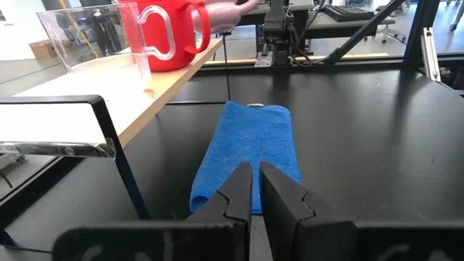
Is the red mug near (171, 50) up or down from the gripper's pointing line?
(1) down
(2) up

(2) up

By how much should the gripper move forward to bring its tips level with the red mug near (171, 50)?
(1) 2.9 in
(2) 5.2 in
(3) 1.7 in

(2) 5.2 in

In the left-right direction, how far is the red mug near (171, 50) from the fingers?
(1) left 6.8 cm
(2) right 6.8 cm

(1) left 6.8 cm

